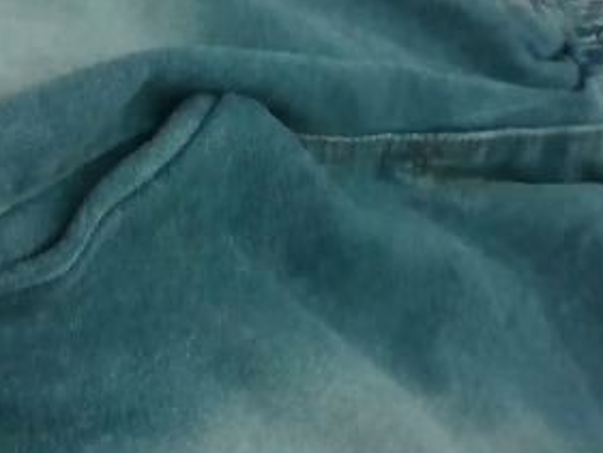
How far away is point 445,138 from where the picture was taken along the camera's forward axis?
1.407 feet

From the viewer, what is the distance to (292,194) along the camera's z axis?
354 millimetres

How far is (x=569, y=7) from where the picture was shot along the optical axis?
0.560 meters

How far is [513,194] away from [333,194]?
0.331 feet

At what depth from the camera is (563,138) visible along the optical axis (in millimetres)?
469

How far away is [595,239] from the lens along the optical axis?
1.477 feet

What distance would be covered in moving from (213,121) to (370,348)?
0.250 feet

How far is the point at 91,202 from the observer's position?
29.5 cm

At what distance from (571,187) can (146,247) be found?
0.194 metres

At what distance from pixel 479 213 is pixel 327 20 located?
3.42 inches

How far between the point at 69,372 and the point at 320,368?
78 millimetres

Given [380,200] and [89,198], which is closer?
[89,198]

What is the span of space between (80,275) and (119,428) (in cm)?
3.6

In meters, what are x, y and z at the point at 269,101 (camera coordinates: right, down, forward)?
(-0.009, -0.034, 0.358)

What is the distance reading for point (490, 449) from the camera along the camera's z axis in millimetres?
363

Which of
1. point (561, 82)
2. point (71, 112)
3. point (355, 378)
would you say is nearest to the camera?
point (71, 112)

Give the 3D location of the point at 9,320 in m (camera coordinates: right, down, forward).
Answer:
(-0.063, 0.021, 0.279)

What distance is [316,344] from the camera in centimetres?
34.3

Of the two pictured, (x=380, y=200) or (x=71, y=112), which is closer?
(x=71, y=112)

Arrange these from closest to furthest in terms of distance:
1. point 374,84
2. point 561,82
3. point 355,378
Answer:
point 355,378, point 374,84, point 561,82

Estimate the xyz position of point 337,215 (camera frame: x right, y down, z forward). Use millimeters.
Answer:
(10, -3, 365)

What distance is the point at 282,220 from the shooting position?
1.158 feet

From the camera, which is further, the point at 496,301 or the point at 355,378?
the point at 496,301
